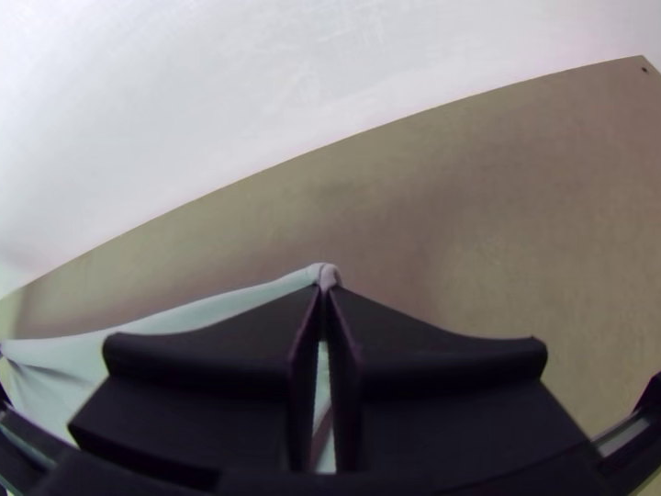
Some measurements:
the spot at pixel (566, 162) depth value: 14.3 cm
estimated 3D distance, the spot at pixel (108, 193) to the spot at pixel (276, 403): 29.9 cm
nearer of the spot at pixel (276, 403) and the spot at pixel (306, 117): the spot at pixel (276, 403)
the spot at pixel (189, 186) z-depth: 24.8 cm
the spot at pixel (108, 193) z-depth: 24.6 cm
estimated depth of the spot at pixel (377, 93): 20.5 cm
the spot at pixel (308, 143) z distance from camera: 21.9 cm
